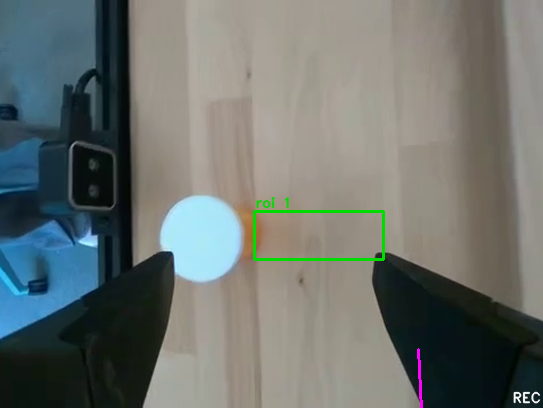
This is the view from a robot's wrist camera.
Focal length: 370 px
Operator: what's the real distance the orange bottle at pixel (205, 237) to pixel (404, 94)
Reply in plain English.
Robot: Measured point to point, the orange bottle at pixel (205, 237) and pixel (404, 94) are 15.5 centimeters apart.
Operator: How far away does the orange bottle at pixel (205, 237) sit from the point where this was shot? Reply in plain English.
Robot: The distance between the lens and the orange bottle at pixel (205, 237) is 19.3 centimeters.
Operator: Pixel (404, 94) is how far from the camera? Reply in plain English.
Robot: From the lens, pixel (404, 94) is about 24.0 centimeters away.
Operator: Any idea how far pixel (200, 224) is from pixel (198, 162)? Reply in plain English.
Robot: Pixel (200, 224) and pixel (198, 162) sit about 8.5 centimeters from each other.
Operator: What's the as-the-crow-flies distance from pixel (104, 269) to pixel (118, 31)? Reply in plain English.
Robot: The distance of pixel (104, 269) from pixel (118, 31) is about 18.4 centimeters.
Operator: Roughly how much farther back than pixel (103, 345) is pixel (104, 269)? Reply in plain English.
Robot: The depth gap between pixel (103, 345) and the farther pixel (104, 269) is 21.4 centimeters.
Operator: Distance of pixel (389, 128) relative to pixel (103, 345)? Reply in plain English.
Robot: The distance from pixel (103, 345) to pixel (389, 128) is 22.1 centimeters.
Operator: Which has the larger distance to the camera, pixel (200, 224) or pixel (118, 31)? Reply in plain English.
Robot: Comparing how far pixel (200, 224) and pixel (118, 31) are from the camera, the farther is pixel (118, 31).
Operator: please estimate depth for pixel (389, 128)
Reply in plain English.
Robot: The depth of pixel (389, 128) is 24.1 centimeters.
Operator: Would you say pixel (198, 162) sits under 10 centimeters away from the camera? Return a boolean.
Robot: False
